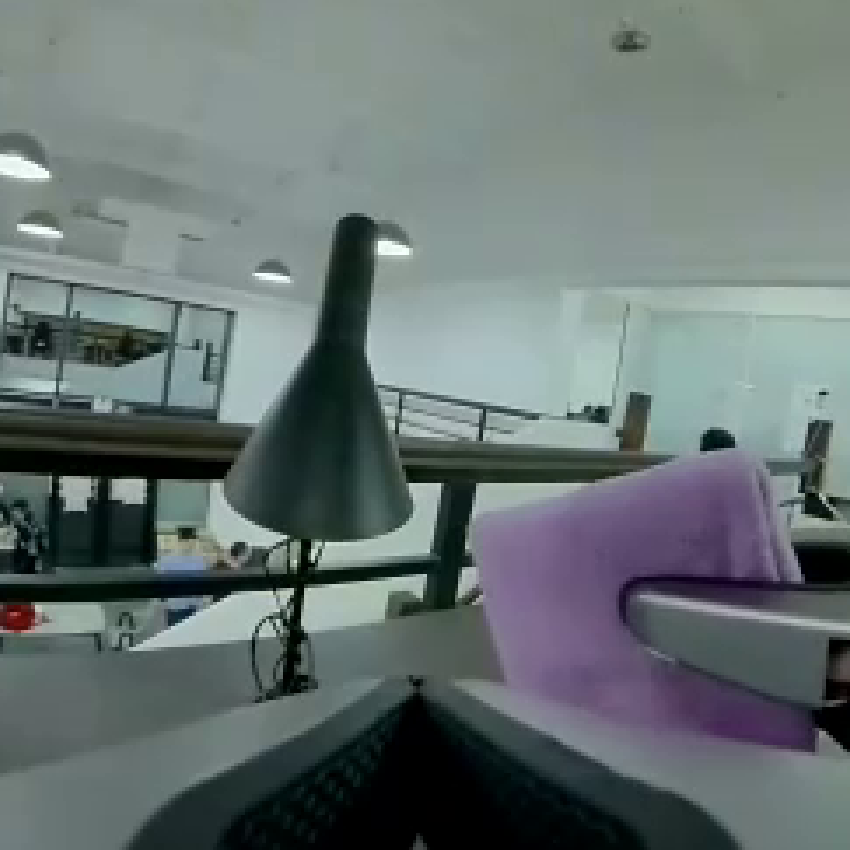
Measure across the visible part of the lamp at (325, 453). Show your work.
Real size ≈ 12.2 cm
Opposite edges: (232, 464), (395, 445)
Size in the image = √((395 − 232)² + (464 − 445)²) = 164 px
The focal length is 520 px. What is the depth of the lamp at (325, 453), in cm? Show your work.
Depth = focal length × real size ÷ size in the image = 520 × 12.2 ÷ 164 = 38.7 cm
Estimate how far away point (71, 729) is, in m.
0.399
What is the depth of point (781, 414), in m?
4.556
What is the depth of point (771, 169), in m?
3.134
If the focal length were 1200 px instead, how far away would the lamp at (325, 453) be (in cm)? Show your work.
Depth = focal length × real size ÷ size in the image = 1200 × 12.2 ÷ 164 = 89.3 cm
